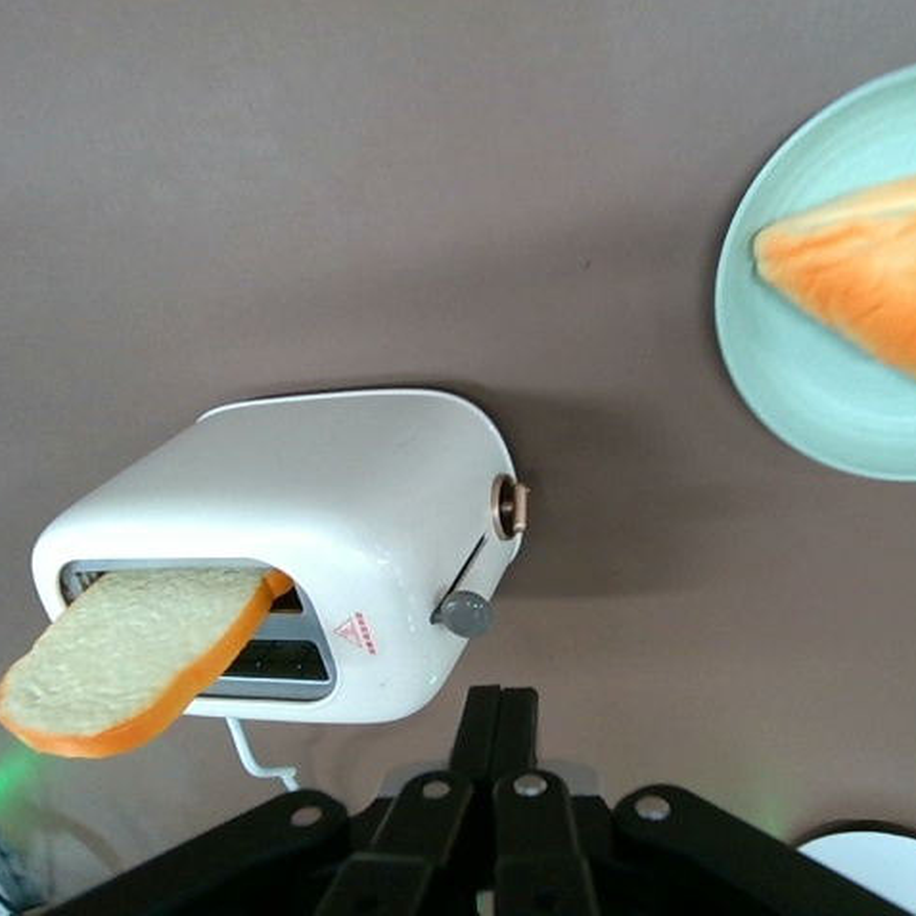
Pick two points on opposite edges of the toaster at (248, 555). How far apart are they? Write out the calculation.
Real size ~ 25.0 cm
Edge pixels: (33, 555), (514, 555)
Size in the image = 514 - 33 = 481 px
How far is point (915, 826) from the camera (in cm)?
52.5
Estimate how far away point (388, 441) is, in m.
0.39
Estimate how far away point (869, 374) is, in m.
0.38
